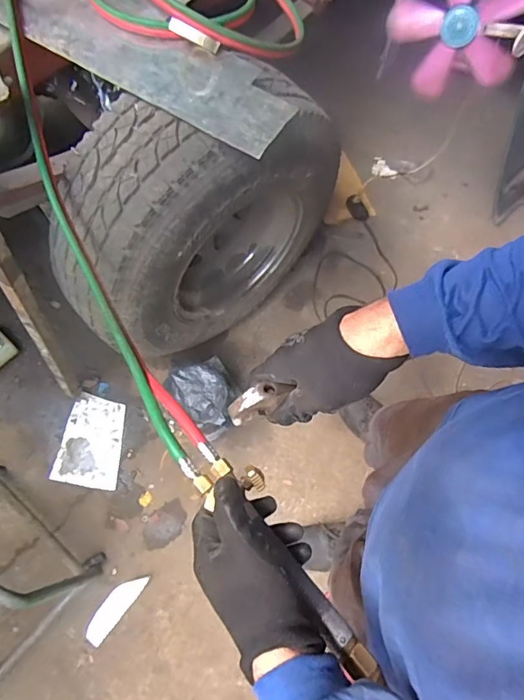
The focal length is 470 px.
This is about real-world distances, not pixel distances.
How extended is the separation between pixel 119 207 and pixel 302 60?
3.699 feet

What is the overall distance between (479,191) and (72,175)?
1.49 m

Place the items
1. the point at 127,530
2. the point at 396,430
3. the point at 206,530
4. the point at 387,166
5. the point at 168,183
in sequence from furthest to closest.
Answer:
1. the point at 387,166
2. the point at 127,530
3. the point at 168,183
4. the point at 396,430
5. the point at 206,530

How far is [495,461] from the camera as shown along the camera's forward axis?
0.30 meters

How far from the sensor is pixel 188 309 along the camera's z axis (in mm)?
1224

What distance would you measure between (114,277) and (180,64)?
40.5 centimetres

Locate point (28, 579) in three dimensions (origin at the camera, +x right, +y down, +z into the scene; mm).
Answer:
(-651, 637, 1318)

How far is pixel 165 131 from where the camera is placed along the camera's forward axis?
0.83 meters

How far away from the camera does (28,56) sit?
113.3 cm

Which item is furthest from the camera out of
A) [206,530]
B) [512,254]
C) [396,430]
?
[396,430]

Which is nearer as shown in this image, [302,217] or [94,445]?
[302,217]

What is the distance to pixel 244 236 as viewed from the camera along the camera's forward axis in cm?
133.5

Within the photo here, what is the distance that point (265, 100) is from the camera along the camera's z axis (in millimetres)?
815

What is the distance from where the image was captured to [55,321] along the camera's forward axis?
58.39 inches

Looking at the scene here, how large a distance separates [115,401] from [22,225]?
0.62m

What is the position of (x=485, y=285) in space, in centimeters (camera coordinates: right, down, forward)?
(17.2, -4.9, 36.4)

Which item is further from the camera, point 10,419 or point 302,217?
point 10,419

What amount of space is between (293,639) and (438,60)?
3.923 ft

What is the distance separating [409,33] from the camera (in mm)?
1076

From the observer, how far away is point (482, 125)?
5.795 ft

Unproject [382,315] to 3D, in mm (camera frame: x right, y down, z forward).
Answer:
(101, -29, 397)

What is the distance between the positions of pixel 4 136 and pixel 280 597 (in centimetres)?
120.0

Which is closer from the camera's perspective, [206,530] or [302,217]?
[206,530]
